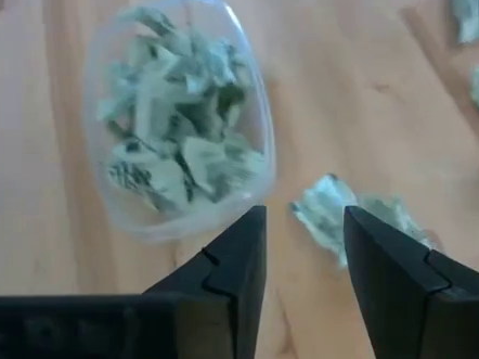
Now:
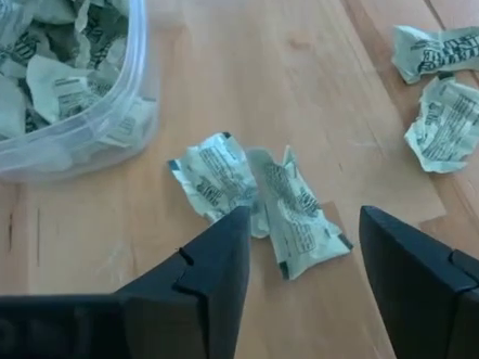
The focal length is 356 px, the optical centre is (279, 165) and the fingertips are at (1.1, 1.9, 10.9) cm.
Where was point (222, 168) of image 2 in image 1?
[336, 208]
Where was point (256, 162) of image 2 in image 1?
[367, 202]
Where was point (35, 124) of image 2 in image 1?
[191, 190]
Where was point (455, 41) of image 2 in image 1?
out of view
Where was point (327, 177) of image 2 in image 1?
[426, 208]
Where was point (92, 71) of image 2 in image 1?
[225, 142]
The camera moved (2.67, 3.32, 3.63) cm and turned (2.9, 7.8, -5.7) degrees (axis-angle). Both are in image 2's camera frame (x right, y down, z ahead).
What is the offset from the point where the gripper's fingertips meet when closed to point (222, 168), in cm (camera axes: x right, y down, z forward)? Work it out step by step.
Same point in image 1: (336, 208)
Lens distortion: small
With the camera's turn undone = (336, 208) rotated by (-2.9, -7.8, 5.7) degrees = (282, 229)
Disparity in y = 229 - 168 = 61 px
Pixels from centre = 229 - 165 = 64 px
Depth = (focal length * move down - pixels from centre * move ahead) / disparity = (356 * 3.32 - 64 * 3.63) / 61 = (1181.92 - 232.32) / 61 = 949.6 / 61 = 15.6 cm
Right of the camera = (x - centre x) * depth / focal length = (222 - 279) * 15.6 / 356 = -2.5 cm
Down from the camera = (y - centre y) * depth / focal length = (168 - 165) * 15.6 / 356 = 0.1 cm
From the fingertips = (right, down, depth) - fingertips = (-2.5, 0.1, 15.6) - (1.1, 1.9, 10.9) = (-3.6, -1.8, 4.7) cm
Between the fingers? no
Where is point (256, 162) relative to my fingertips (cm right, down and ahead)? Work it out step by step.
Same point in image 1: (367, 202)
Lens distortion: small
With the camera's turn undone = (367, 202) rotated by (-2.9, -7.8, 5.7) degrees = (313, 225)
Disparity in y = 225 - 162 = 63 px
Pixels from centre = 225 - 165 = 60 px
Depth = (focal length * move down - pixels from centre * move ahead) / disparity = (356 * 3.32 - 60 * 3.63) / 63 = (1181.92 - 217.8) / 63 = 964.12 / 63 = 15.3 cm
Right of the camera = (x - centre x) * depth / focal length = (256 - 279) * 15.3 / 356 = -1.0 cm
Down from the camera = (y - centre y) * depth / focal length = (162 - 165) * 15.3 / 356 = -0.1 cm
From the fingertips = (right, down, depth) - fingertips = (-1.0, -0.1, 15.3) - (1.1, 1.9, 10.9) = (-2.1, -2.0, 4.4) cm
Between the fingers? no
